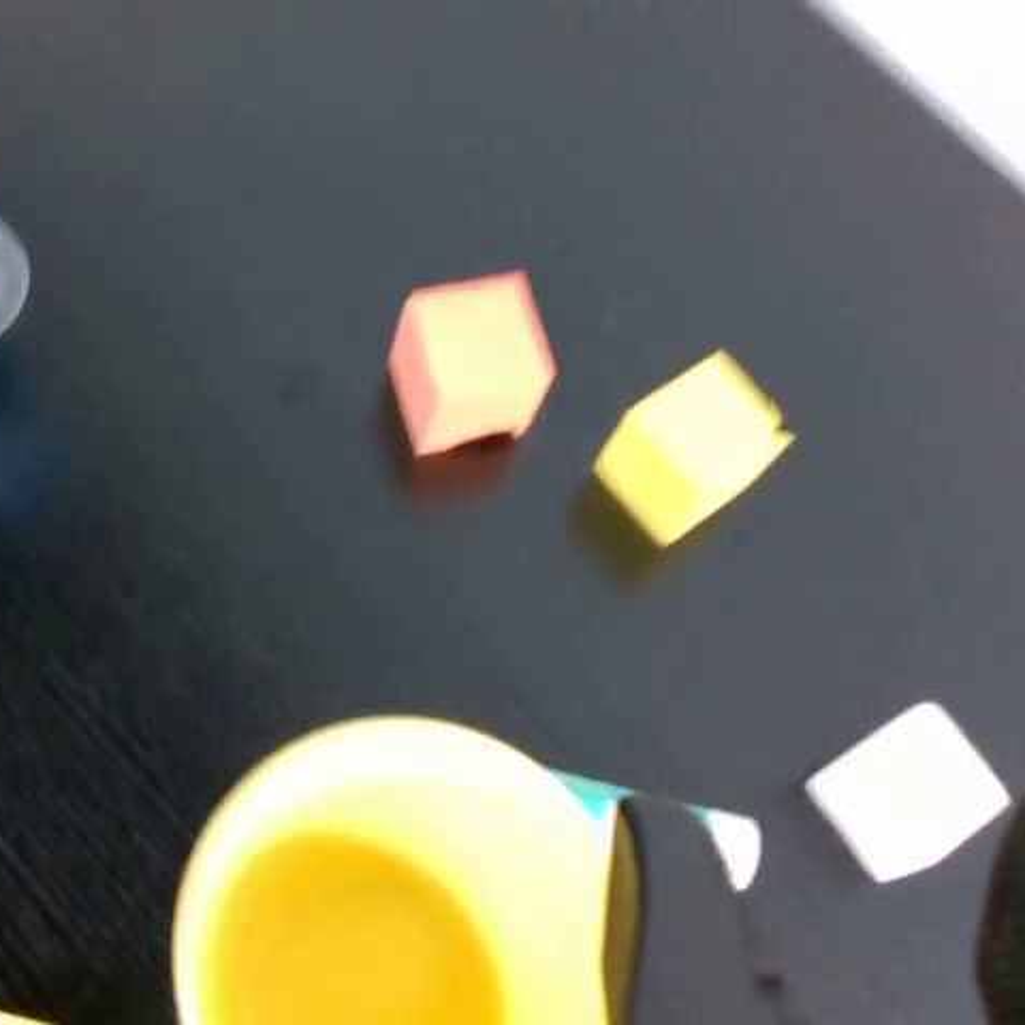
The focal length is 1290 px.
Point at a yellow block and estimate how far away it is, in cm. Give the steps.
Location: (692, 447)
Endpoints: (647, 396), (734, 496)
Span in the image = sqrt((734 - 647)^2 + (496 - 396)^2) = 133 px
True span ≈ 3.9 cm
Distance from the camera = focal length * true span / span in the image = 1290 * 3.9 / 133 = 37.8 cm
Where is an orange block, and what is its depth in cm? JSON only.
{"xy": [475, 368], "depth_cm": 38.2}
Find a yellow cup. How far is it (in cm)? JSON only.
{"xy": [398, 874], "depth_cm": 29.8}
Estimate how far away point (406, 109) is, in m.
0.47
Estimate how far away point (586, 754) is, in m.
0.38
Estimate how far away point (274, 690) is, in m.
0.37
